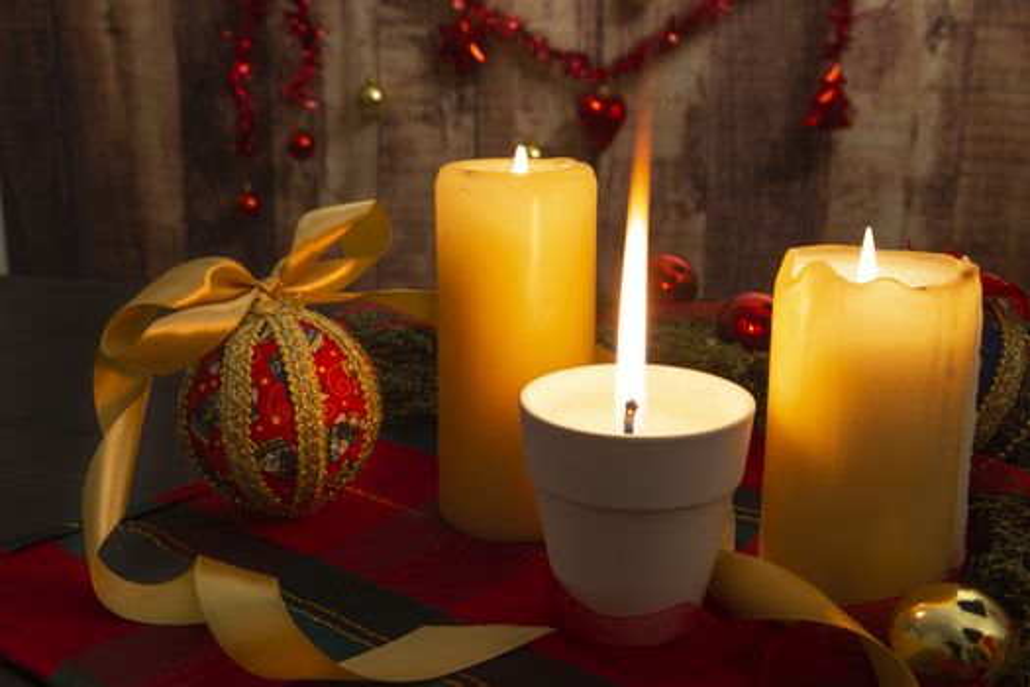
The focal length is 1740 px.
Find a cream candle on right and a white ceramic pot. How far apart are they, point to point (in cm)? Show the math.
Cream candle on right: pixel (868, 419), depth ≈ 58.6 cm
White ceramic pot: pixel (636, 487), depth ≈ 55.9 cm
Offset in the image plane ≈ 8.2 cm
Depth offset = 58.6 - 55.9 = 2.7 cm
Distance = √(offset in the image plane² + depth offset²) = √(8.2² + 2.7²) = 8.6 cm
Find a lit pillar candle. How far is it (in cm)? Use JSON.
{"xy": [507, 320], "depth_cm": 66.7}
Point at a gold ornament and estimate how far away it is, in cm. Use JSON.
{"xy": [281, 409], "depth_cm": 66.2}
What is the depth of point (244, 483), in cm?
66.8
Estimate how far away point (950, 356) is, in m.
0.581
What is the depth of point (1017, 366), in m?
0.712
